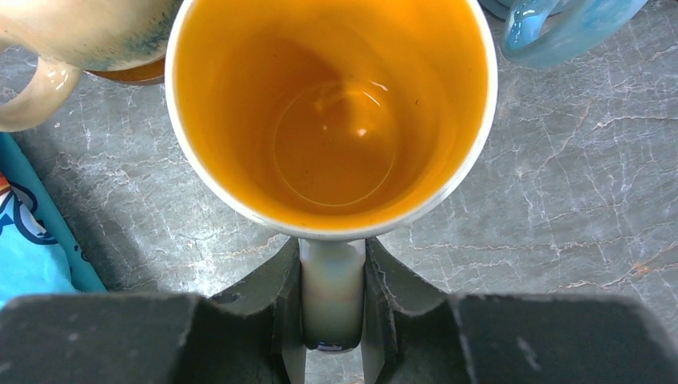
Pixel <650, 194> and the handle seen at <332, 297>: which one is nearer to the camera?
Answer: It's the handle seen at <332, 297>.
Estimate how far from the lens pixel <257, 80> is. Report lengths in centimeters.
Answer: It's roughly 12.8 cm from the lens.
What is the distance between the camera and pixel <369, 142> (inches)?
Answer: About 6.1 in.
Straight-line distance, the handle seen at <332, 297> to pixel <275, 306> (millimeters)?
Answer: My estimate is 40 mm.
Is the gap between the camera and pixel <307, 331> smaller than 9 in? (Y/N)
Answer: Y
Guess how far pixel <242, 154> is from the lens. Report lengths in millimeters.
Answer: About 122 mm.
